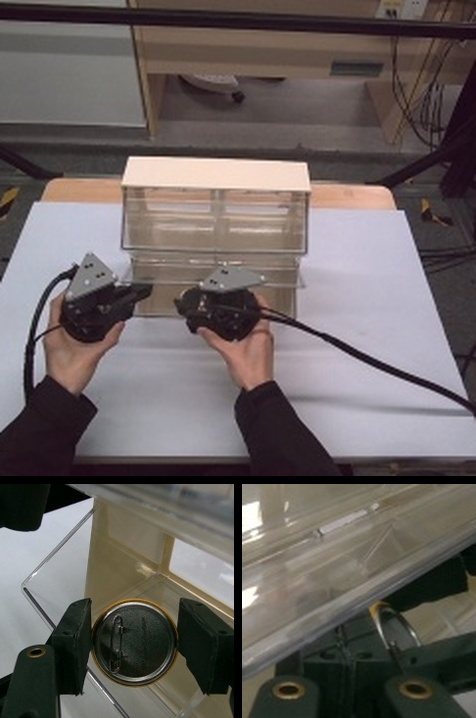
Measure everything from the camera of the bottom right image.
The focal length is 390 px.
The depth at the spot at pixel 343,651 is 9 centimeters.
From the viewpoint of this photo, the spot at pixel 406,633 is 17 centimeters away.
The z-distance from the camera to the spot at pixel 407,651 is 14 centimeters.
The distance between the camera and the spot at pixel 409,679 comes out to 8 centimeters.
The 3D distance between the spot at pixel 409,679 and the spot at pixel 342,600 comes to 4 centimeters.
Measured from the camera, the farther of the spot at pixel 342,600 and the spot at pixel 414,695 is the spot at pixel 342,600.
